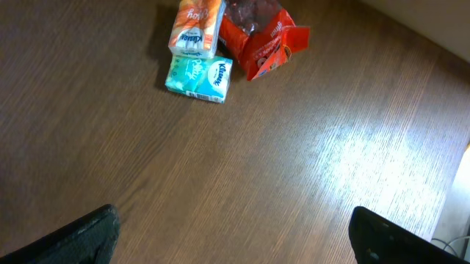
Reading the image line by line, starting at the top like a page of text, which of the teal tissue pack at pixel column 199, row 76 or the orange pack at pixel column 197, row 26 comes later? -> the teal tissue pack
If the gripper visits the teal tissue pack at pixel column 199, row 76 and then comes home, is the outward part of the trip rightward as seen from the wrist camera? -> no
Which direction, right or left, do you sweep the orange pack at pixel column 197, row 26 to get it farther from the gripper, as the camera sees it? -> left
